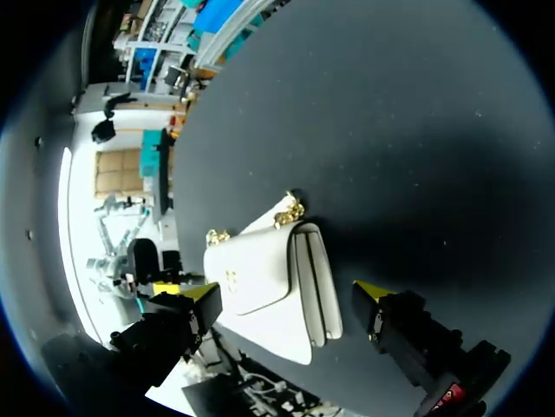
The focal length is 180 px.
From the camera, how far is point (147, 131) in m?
1.008

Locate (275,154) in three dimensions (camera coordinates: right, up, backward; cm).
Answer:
(-1.4, 7.4, -21.3)

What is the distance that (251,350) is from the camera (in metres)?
0.317

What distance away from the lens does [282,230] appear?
0.154 meters

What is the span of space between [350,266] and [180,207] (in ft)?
1.986

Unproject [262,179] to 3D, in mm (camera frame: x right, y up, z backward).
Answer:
(-32, 47, -233)

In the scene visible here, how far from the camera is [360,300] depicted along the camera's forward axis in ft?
0.320

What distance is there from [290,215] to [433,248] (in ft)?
0.430

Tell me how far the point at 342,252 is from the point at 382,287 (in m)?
0.049

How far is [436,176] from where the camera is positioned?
98 millimetres

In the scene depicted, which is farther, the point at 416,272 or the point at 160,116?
the point at 160,116

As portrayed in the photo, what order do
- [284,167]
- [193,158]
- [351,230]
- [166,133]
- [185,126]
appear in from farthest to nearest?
[166,133] > [185,126] > [193,158] > [284,167] > [351,230]

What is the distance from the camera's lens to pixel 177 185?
60.2 centimetres

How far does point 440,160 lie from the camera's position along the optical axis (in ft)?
0.309

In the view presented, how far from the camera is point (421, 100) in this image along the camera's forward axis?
9.3 centimetres

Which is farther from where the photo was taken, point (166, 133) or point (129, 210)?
point (129, 210)

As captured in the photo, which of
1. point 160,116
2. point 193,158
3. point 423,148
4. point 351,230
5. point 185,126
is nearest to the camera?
point 423,148

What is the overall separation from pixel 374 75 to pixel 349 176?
0.336ft

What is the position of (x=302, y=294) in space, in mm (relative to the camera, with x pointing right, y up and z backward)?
(13, -67, -146)

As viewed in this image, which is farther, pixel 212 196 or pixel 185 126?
pixel 185 126

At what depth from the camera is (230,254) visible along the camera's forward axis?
20.2cm

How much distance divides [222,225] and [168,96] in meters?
3.575

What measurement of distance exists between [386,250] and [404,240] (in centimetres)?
1.8
